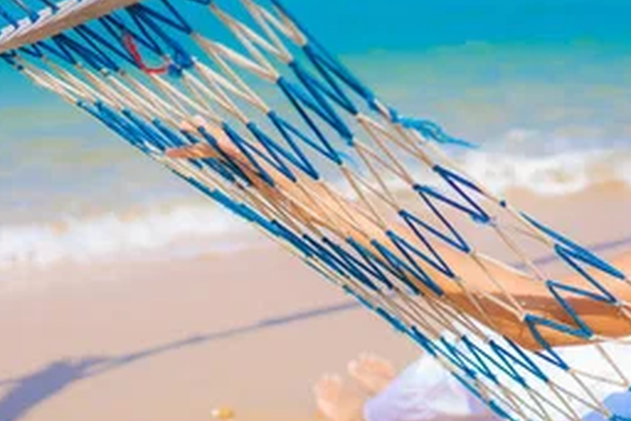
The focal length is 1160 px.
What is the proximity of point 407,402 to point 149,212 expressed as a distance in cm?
290

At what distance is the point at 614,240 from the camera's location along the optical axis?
4.48 meters

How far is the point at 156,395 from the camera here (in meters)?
2.98

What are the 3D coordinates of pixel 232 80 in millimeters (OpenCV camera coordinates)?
(-95, -152, 1352)

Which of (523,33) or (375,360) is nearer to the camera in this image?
(375,360)

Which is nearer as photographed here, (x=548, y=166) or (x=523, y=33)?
(x=548, y=166)

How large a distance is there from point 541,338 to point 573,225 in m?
3.41

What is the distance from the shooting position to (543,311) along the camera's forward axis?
149 centimetres

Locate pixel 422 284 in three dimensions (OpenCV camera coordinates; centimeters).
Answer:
(14, 9, 147)

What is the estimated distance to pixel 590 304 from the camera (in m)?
1.45

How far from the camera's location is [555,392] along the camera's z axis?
1.62 m

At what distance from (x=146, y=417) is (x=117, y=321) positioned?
2.43ft

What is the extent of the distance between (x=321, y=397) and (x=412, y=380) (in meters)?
0.39

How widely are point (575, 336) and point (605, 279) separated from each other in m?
0.08

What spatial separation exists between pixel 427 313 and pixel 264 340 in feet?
5.75

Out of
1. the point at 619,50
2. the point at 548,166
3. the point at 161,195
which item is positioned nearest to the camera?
the point at 161,195

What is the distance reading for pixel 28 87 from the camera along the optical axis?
9204 mm

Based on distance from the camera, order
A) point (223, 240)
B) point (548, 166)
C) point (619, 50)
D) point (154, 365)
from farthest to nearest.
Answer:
point (619, 50)
point (548, 166)
point (223, 240)
point (154, 365)

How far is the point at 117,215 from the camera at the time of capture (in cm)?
503

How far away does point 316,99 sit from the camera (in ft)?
4.09

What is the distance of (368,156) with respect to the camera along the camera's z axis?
52.7 inches

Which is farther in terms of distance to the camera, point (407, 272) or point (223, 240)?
point (223, 240)

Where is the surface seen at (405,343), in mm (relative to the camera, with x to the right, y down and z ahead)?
(257, 376, 3304)
